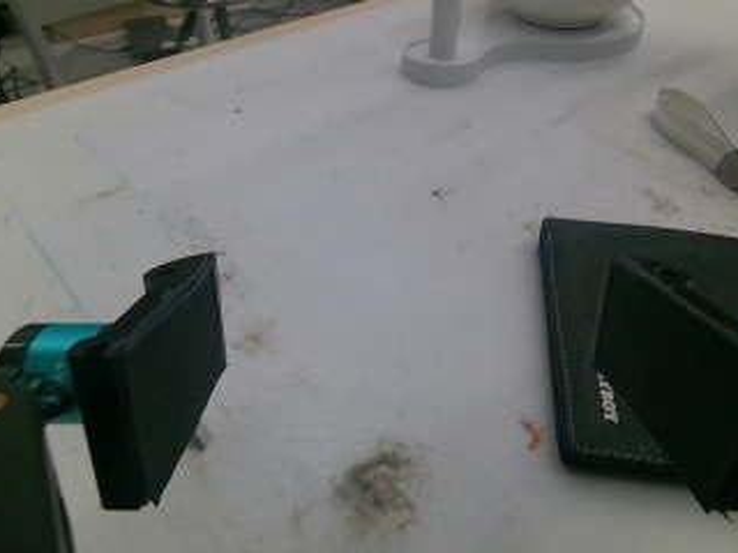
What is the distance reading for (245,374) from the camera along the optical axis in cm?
18.5

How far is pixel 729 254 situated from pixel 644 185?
0.074 meters

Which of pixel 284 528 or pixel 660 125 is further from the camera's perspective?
pixel 660 125

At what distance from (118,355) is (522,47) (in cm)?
40.5

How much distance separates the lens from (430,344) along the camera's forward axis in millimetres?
196

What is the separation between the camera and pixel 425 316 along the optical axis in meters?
0.206

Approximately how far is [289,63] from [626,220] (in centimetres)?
27.6

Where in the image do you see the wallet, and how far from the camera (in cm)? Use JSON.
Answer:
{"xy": [734, 273], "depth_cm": 20.5}

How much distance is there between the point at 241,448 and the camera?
0.164 meters

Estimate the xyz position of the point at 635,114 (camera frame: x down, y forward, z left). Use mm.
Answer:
(-109, 334, -178)

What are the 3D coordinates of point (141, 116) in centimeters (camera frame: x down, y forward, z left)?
(-10.6, 32.9, 15.0)

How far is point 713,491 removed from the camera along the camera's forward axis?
73 millimetres

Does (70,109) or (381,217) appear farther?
(70,109)

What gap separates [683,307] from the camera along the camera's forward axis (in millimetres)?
81

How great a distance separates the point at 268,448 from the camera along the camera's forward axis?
0.540 ft

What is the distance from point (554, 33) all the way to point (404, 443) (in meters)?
0.367

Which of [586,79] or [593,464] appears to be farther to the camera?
[586,79]

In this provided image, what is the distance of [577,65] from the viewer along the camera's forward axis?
1.286 ft
